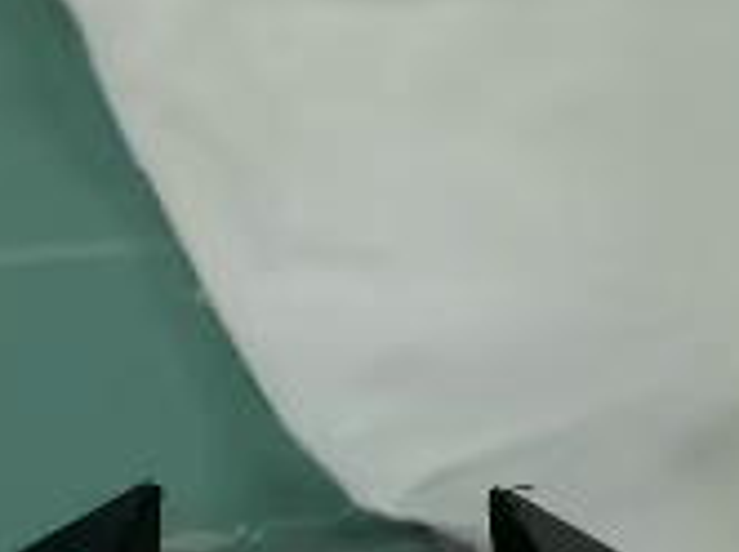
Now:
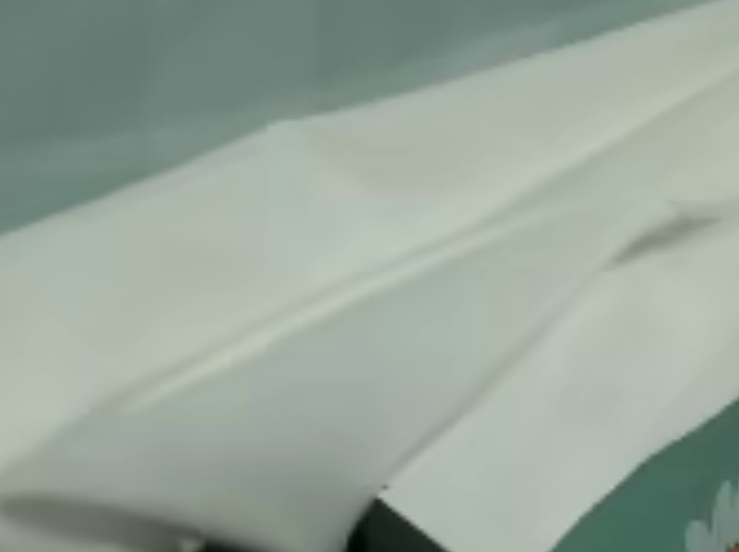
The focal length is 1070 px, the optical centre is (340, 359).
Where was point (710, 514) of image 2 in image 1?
out of view
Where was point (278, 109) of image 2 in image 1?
out of view
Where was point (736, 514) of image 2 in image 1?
out of view
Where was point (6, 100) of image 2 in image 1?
out of view
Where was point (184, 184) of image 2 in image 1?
out of view
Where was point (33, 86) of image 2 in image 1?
out of view
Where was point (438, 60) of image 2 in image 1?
out of view
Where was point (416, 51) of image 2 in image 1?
out of view
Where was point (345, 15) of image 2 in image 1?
out of view
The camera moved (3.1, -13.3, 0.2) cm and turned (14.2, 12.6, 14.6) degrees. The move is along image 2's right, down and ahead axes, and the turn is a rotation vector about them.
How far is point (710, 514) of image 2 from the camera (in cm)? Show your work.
In image 1: out of view, so can't triangulate
Depth ≈ 42.2 cm
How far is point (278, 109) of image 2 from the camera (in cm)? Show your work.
In image 1: out of view, so can't triangulate
Depth ≈ 22.3 cm
